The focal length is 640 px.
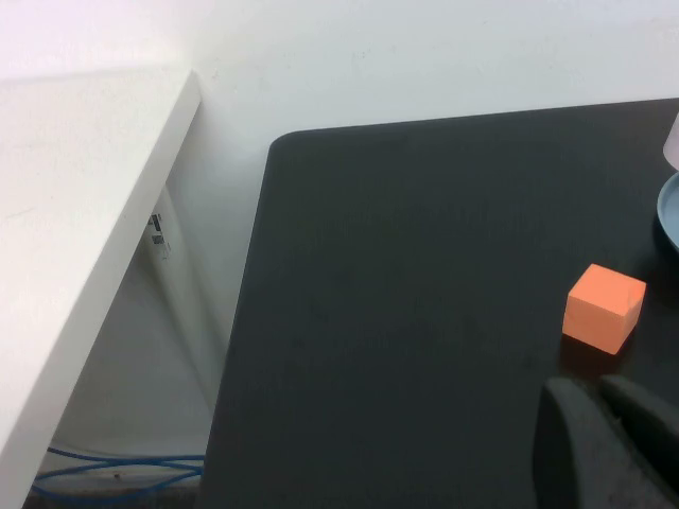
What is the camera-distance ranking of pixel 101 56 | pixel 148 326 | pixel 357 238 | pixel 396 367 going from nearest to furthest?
pixel 396 367 → pixel 357 238 → pixel 101 56 → pixel 148 326

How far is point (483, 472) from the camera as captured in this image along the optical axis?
1.270ft

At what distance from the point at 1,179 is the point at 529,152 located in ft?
1.617

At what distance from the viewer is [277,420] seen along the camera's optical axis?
429 millimetres

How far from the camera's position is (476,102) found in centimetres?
73.2

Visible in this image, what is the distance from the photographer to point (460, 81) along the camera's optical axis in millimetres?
715

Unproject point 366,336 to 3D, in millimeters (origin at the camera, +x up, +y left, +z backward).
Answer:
(-56, -18, -480)

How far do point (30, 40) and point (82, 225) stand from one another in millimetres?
334

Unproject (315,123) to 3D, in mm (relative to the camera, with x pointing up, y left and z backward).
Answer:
(162, 31, -757)

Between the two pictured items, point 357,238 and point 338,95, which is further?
point 338,95

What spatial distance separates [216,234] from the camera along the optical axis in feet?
2.874

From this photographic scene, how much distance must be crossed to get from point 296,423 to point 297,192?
11.03 inches

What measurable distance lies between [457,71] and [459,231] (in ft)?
0.760

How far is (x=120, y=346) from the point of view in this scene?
41.10 inches

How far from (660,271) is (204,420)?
893 millimetres

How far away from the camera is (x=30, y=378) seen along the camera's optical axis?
1.198ft

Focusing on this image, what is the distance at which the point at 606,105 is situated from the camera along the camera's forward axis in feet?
2.348

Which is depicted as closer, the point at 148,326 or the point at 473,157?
the point at 473,157

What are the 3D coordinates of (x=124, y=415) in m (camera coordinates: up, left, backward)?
(-0.280, 0.396, -1.184)

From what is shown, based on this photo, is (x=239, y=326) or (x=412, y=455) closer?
(x=412, y=455)

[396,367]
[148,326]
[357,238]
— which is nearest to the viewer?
[396,367]

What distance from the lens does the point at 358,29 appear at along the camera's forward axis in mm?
681

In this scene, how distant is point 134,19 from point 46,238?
0.313 meters
